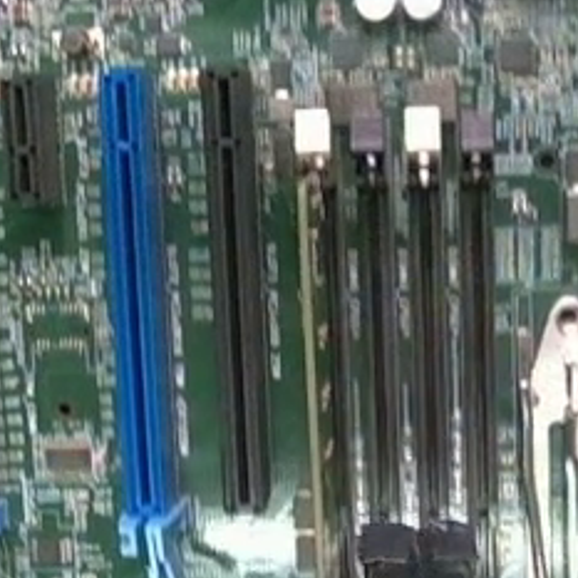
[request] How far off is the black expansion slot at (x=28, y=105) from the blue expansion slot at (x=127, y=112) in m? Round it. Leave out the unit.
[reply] 0.02
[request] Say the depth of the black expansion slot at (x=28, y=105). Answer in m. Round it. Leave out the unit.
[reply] 0.19
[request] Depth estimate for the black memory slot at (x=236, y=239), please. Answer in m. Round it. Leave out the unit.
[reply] 0.20
